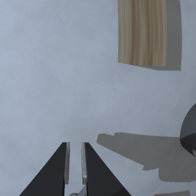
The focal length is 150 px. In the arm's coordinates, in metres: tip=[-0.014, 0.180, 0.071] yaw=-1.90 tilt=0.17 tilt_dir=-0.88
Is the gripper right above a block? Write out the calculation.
Block: pixel (142, 19)
Spot straight below the gripper: (73, 131)
Gap right in the image: about 0.044 m
Gap up in the image: about 0.095 m
Image right, in the arm's axes = (cos(yaw), sin(yaw)) = (cos(-1.90), sin(-1.90)) = (-0.323, -0.946)
Image up, in the arm's axes = (-sin(yaw), cos(yaw)) = (0.946, -0.323)
Move = gap right * image right + gap up * image up = 0.044 * (-0.323, -0.946) + 0.095 * (0.946, -0.323) = (0.076, -0.072) m
New position = tip + move = (-0.014, 0.180) + (0.076, -0.072) = (0.062, 0.108) m
Length of the move = sqrt(0.076^2 + (-0.072)^2) = 0.105 m
Lined up (within 0.02 m)? 0.105 >= 0.02, so no
